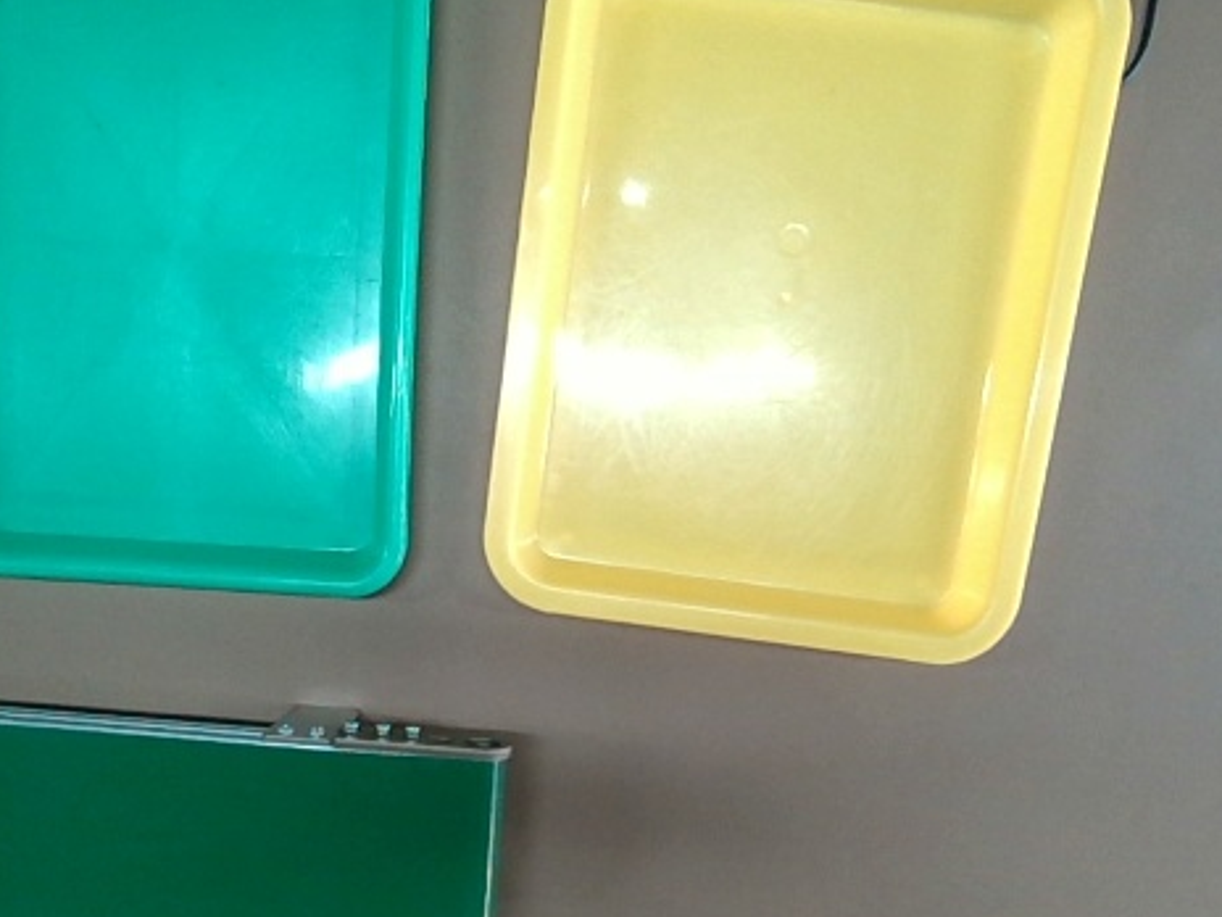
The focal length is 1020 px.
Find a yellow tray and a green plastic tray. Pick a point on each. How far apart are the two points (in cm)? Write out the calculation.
Yellow tray: pixel (815, 188), depth ≈ 49.7 cm
Green plastic tray: pixel (159, 172), depth ≈ 50.6 cm
Offset in the image plane ≈ 32.6 cm
Depth offset = 50.6 - 49.7 = 0.9 cm
Total distance = √(offset in the image plane² + depth offset²) = √(32.6² + 0.9²) = 32.6 cm
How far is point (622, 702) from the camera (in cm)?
53.7
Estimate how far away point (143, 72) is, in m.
0.499
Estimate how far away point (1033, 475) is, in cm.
49.0
